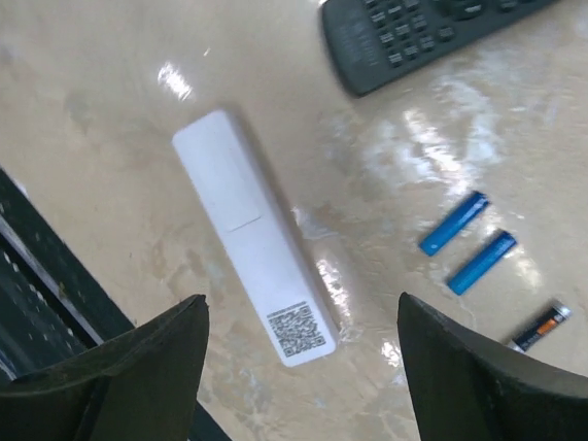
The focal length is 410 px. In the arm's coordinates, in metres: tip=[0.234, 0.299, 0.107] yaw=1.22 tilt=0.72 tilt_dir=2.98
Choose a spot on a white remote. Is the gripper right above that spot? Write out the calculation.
White remote: at (239, 201)
Going straight down, the gripper lands at: (329, 257)
Offset right in the picture: about -0.047 m
Offset up in the picture: about 0.034 m
Picture right, in the arm's axes = (cos(yaw), sin(yaw)) = (cos(1.22), sin(1.22)) = (0.344, 0.939)
Picture up, in the arm's axes = (-sin(yaw), cos(yaw)) = (-0.939, 0.344)
Move = offset right * picture right + offset up * picture up = -0.047 * (0.344, 0.939) + 0.034 * (-0.939, 0.344) = (-0.048, -0.032) m
Goal = tip + move = (0.234, 0.299) + (-0.048, -0.032) = (0.186, 0.267) m
Length of the move = sqrt((-0.048)^2 + (-0.032)^2) = 0.058 m
Lined up (within 0.02 m)? 0.058 >= 0.02, so no
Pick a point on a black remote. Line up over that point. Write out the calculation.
Black remote: at (381, 40)
Going straight down, the gripper lands at: (329, 257)
Offset right in the picture: about 0.027 m
Offset up in the picture: about 0.109 m
Picture right, in the arm's axes = (cos(yaw), sin(yaw)) = (cos(1.22), sin(1.22)) = (0.344, 0.939)
Picture up, in the arm's axes = (-sin(yaw), cos(yaw)) = (-0.939, 0.344)
Move = offset right * picture right + offset up * picture up = 0.027 * (0.344, 0.939) + 0.109 * (-0.939, 0.344) = (-0.093, 0.063) m
Goal = tip + move = (0.234, 0.299) + (-0.093, 0.063) = (0.141, 0.362) m
Length of the move = sqrt((-0.093)^2 + 0.063^2) = 0.112 m
Lined up to begin with (within 0.02 m)? 0.112 >= 0.02, so no
